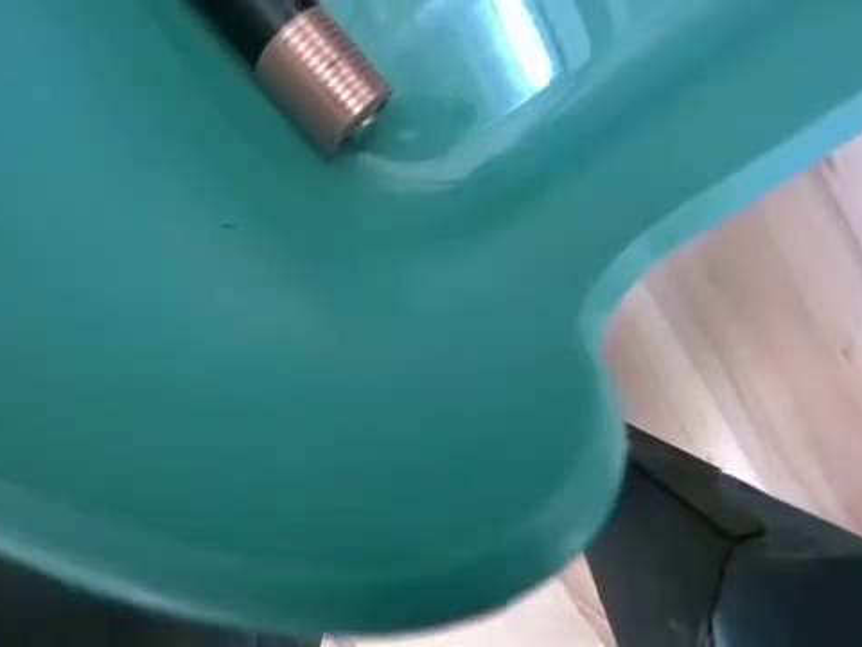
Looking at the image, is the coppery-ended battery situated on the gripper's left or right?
That's left.
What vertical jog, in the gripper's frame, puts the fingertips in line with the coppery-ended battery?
About 6.1 centimetres up.
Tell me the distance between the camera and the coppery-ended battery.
Roughly 8.4 centimetres.
